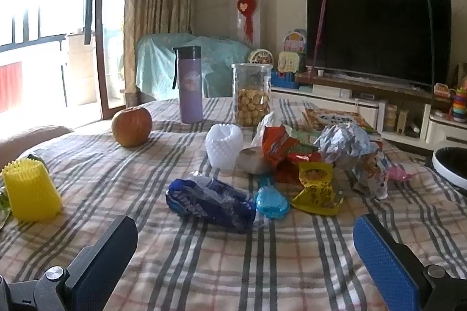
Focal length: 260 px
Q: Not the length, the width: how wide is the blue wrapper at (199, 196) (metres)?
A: 0.050 m.
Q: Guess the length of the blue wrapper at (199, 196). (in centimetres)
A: 10.4 cm.
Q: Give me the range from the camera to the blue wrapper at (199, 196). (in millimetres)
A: 284 mm.
